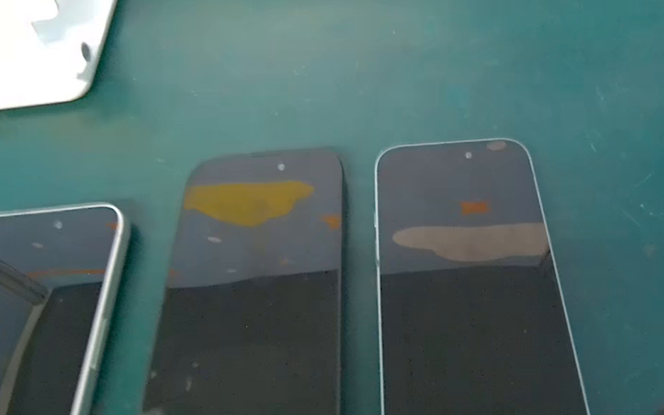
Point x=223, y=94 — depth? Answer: 26.5cm.
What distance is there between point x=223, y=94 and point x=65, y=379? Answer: 13.8cm.
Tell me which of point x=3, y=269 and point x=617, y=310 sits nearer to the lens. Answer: Point x=617, y=310.
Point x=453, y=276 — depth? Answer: 19.1cm.
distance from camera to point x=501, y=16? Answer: 26.3cm.
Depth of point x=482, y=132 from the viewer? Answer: 23.0cm.
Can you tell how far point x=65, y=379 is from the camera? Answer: 20.3cm.
